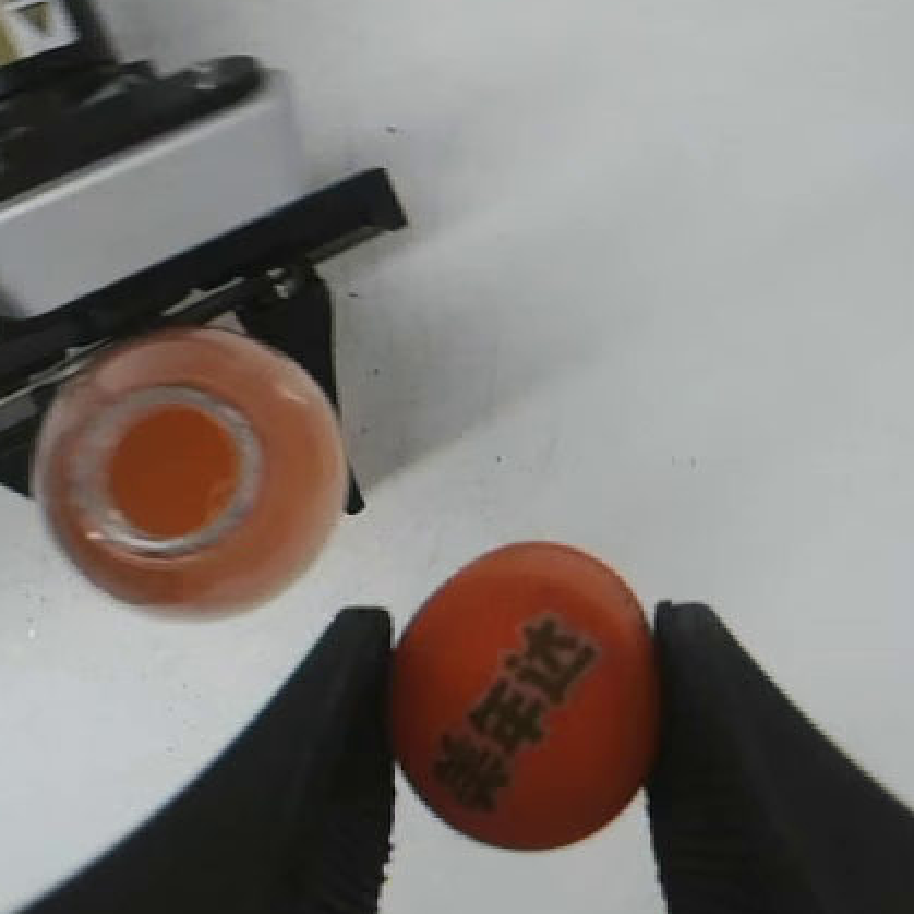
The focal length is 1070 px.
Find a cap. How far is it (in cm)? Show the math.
Position in the image: (524, 692)
Edge pixels: (524, 544), (524, 851)
Apparent size = 851 - 544 = 307 px
Actual size ~ 3.1 cm
Distance = focal length * actual size / apparent size = 1070 * 3.1 / 307 = 10.8 cm
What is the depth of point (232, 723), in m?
0.387
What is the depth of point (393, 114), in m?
0.406
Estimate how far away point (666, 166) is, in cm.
42.7
